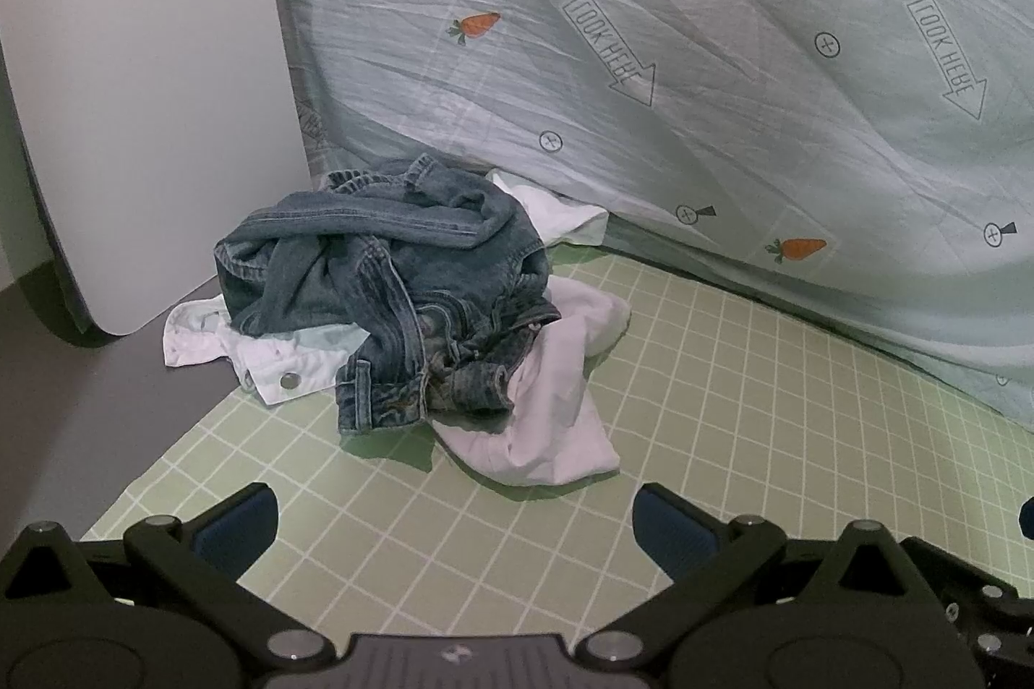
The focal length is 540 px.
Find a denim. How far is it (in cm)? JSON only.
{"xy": [421, 254], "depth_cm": 44.7}
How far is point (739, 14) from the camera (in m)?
0.391
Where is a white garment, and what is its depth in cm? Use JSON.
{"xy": [554, 439], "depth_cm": 38.1}
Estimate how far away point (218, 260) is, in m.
0.439
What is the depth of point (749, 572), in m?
0.074
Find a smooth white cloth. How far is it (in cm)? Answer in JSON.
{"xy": [557, 217], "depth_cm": 58.4}
